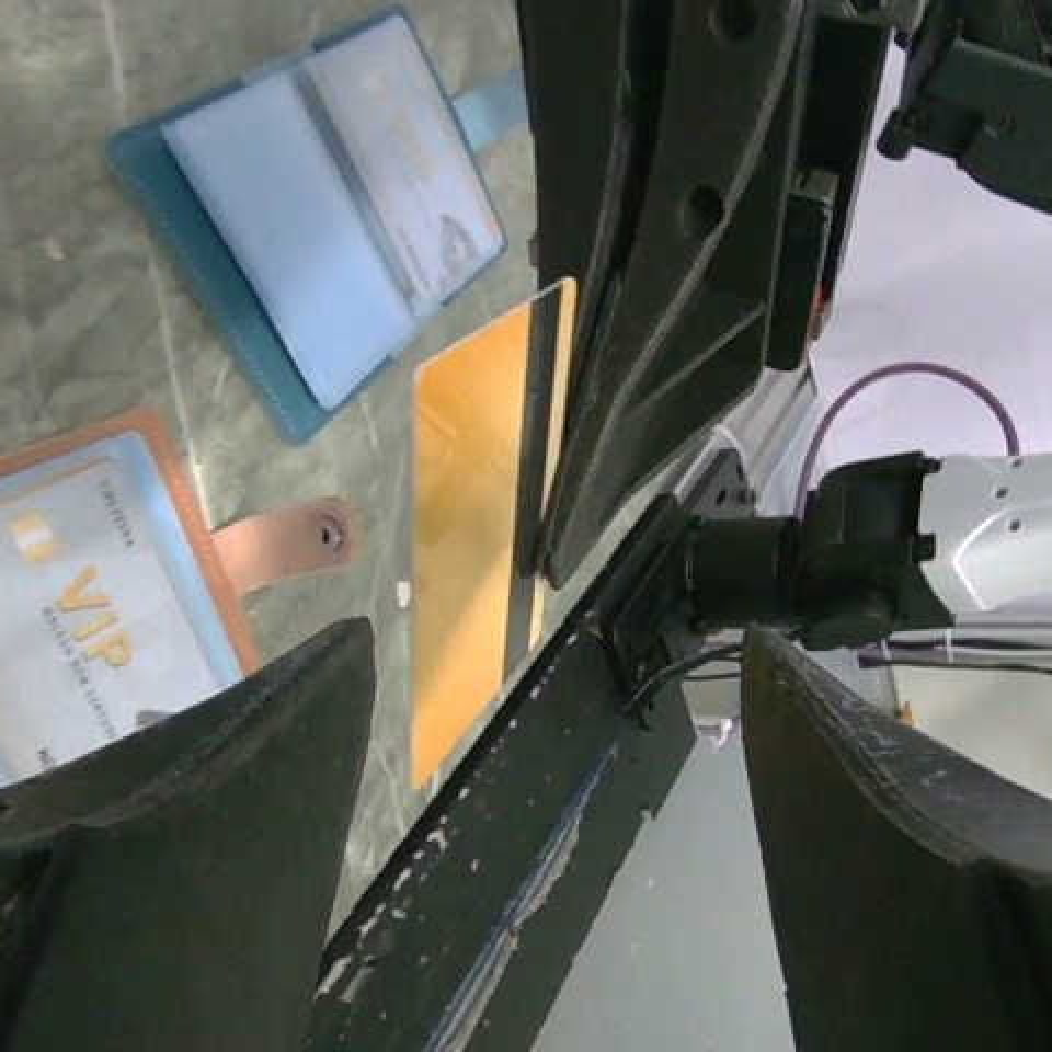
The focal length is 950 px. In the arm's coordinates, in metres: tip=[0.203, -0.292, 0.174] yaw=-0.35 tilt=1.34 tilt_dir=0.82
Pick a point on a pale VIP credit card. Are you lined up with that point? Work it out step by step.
Pale VIP credit card: pixel (38, 579)
Spot straight below the gripper: (33, 671)
Error right in the image ≈ -0.003 m
Error up in the image ≈ 0.022 m
Image right, in the arm's axes = (cos(yaw), sin(yaw)) = (cos(-0.35), sin(-0.35)) = (0.939, -0.343)
Image up, in the arm's axes = (-sin(yaw), cos(yaw)) = (0.343, 0.939)
Move = error right * image right + error up * image up = -0.003 * (0.939, -0.343) + 0.022 * (0.343, 0.939) = (0.005, 0.022) m
Target = tip + move = (0.203, -0.292) + (0.005, 0.022) = (0.208, -0.270) m
Distance to move = sqrt(0.005^2 + 0.022^2) = 0.023 m
Lined up (within 0.02 m)? 0.023 >= 0.02, so no
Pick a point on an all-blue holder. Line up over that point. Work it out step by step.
All-blue holder: pixel (321, 283)
Spot straight below the gripper: (33, 671)
Error right in the image ≈ 0.071 m
Error up in the image ≈ 0.131 m
Image right, in the arm's axes = (cos(yaw), sin(yaw)) = (cos(-0.35), sin(-0.35)) = (0.939, -0.343)
Image up, in the arm's axes = (-sin(yaw), cos(yaw)) = (0.343, 0.939)
Move = error right * image right + error up * image up = 0.071 * (0.939, -0.343) + 0.131 * (0.343, 0.939) = (0.112, 0.099) m
Target = tip + move = (0.203, -0.292) + (0.112, 0.099) = (0.315, -0.193) m
Distance to move = sqrt(0.112^2 + 0.099^2) = 0.149 m
Lined up already (within 0.02 m)? 0.149 >= 0.02, so no
